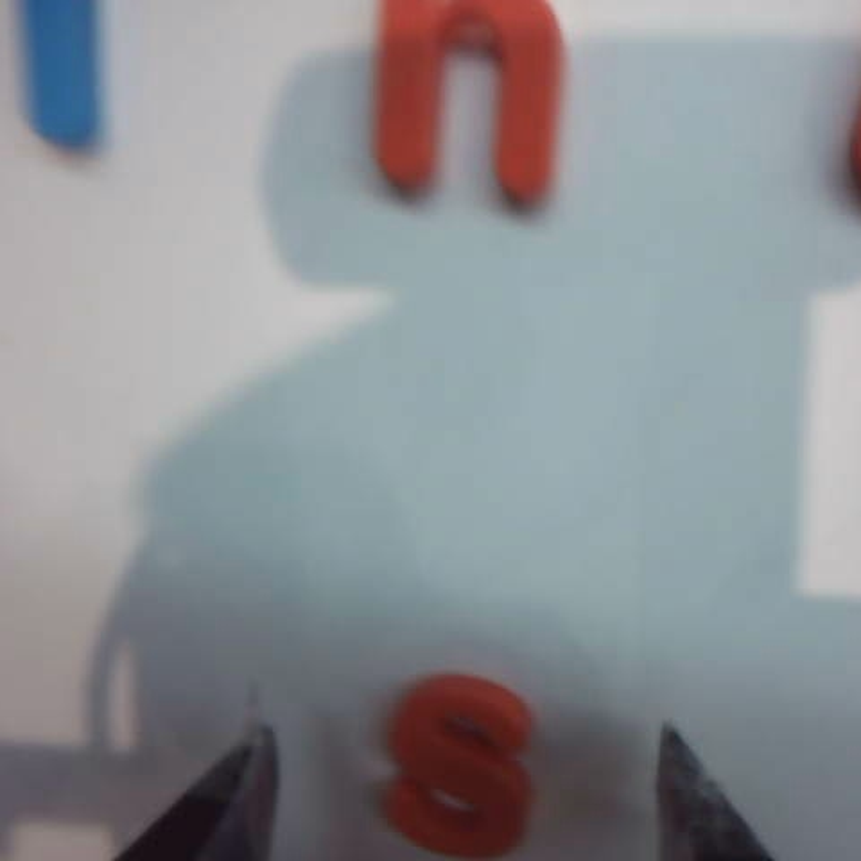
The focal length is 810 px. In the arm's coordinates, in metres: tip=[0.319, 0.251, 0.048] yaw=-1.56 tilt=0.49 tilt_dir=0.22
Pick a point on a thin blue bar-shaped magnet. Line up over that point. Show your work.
Thin blue bar-shaped magnet: at (61, 70)
Going straight down, the gripper lands at: (485, 702)
Error right in the picture ≈ -0.052 m
Error up in the picture ≈ 0.080 m
Picture right, in the arm's axes = (cos(yaw), sin(yaw)) = (cos(-1.56), sin(-1.56)) = (0.011, -1.000)
Picture up, in the arm's axes = (-sin(yaw), cos(yaw)) = (1.000, 0.011)
Move = error right × picture right + error up × picture up = -0.052 × (0.011, -1.000) + 0.080 × (1.000, 0.011) = (0.079, 0.053) m
Target = tip + move = (0.319, 0.251) + (0.079, 0.053) = (0.398, 0.304) m
Length of the move = √(0.079² + 0.053²) = 0.095 m
Lined up before moving (within 0.02 m)? 0.095 ≥ 0.02, so no
